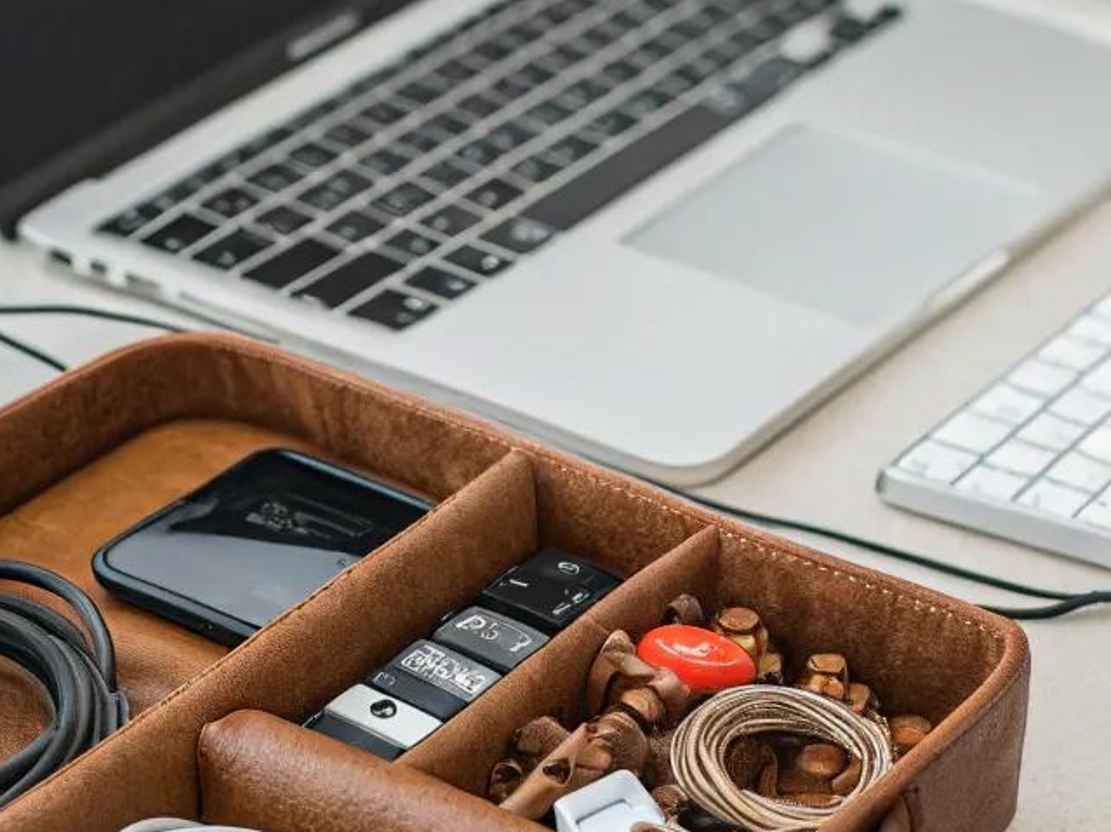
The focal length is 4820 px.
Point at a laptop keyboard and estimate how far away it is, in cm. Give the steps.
Pixel: (503, 131)
Edges: (103, 231), (892, 7)
Apparent size = √((892 - 103)² + (231 - 7)²) = 820 px
Actual size ≈ 24.4 cm
Distance = focal length · actual size / apparent size = 4820 · 24.4 / 820 = 143.4 cm
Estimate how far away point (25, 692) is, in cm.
117.1
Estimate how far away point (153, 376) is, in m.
1.25
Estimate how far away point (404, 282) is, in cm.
134.5
